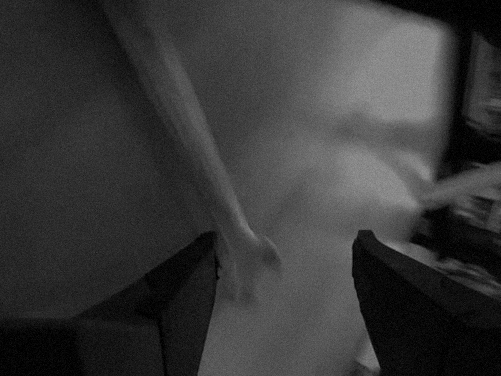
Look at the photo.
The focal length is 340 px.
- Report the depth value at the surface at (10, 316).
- ~64 millimeters
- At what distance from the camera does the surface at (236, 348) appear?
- ~129 millimeters
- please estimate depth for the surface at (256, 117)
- ~105 millimeters
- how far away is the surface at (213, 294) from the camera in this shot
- ~96 millimeters
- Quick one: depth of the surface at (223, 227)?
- ~106 millimeters
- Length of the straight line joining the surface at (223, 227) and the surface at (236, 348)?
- ~54 millimeters
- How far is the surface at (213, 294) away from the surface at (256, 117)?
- ~55 millimeters
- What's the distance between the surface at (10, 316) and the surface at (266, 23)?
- ~95 millimeters
